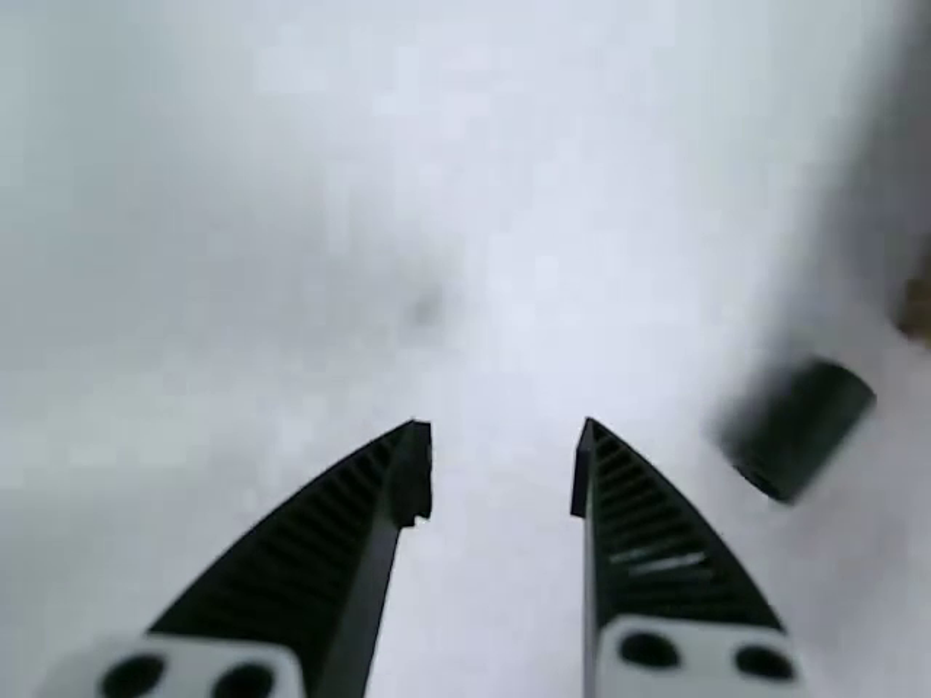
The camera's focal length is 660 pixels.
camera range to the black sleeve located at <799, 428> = 175 mm
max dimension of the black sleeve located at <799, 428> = 39 mm
